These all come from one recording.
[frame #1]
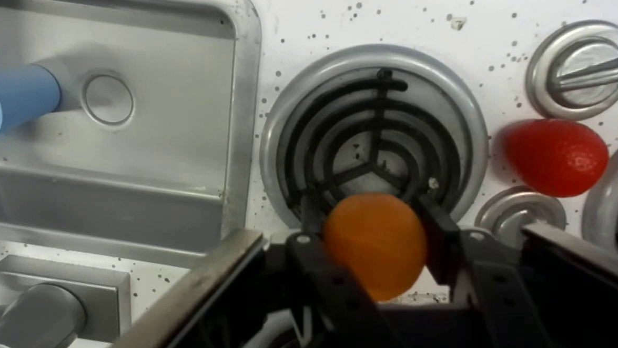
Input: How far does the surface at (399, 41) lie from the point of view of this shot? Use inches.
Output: 8.1 in
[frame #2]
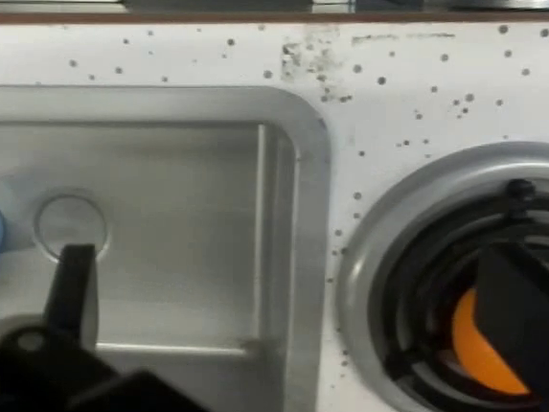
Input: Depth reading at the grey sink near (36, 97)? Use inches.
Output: 10.5 in
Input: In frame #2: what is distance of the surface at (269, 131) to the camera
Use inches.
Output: 13.3 in
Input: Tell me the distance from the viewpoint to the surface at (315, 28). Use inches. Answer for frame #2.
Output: 10.4 in
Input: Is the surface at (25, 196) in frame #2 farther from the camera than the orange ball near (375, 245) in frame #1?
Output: yes
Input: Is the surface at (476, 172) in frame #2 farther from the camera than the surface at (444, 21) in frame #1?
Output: yes
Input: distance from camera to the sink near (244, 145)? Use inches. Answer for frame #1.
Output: 9.1 in
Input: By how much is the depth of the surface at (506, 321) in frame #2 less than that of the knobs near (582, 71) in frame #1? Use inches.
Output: 1.8 in
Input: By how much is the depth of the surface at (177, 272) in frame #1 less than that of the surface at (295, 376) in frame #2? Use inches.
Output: 2.0 in
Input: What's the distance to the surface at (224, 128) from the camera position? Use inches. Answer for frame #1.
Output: 11.7 in
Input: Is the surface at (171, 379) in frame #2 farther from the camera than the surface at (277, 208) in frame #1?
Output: yes
